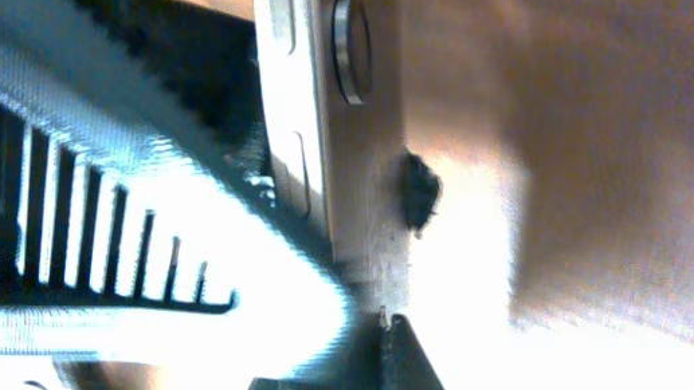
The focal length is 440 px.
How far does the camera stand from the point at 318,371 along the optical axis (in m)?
0.076

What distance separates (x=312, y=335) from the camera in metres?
0.076

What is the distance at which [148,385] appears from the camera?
0.376 m

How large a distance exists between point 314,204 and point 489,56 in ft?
0.409

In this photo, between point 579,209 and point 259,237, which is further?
point 579,209

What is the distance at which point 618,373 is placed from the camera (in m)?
0.143

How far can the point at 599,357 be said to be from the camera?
0.147m

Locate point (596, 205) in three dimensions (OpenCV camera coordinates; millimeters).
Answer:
(83, 4, 148)

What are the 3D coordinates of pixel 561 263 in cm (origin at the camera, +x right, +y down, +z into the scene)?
(7.5, 2.4, 15.5)

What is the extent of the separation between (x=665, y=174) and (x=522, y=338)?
2.84 inches

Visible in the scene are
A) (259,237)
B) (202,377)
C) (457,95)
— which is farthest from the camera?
(202,377)

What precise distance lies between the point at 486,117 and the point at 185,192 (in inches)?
5.24

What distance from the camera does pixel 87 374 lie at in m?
0.454

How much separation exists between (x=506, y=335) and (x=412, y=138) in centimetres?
9.0

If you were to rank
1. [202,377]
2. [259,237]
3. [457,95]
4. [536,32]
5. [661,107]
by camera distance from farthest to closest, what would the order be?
[202,377], [457,95], [536,32], [661,107], [259,237]

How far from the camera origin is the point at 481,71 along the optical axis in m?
0.176

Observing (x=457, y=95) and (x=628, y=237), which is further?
(x=457, y=95)

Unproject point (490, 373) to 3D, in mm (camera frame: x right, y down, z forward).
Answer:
(56, 70, 171)

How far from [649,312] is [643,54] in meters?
0.080

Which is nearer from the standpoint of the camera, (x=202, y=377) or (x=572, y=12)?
(x=572, y=12)

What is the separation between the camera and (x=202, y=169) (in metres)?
0.073

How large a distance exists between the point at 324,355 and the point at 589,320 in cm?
11.3

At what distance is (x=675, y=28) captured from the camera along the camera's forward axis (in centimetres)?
13.5
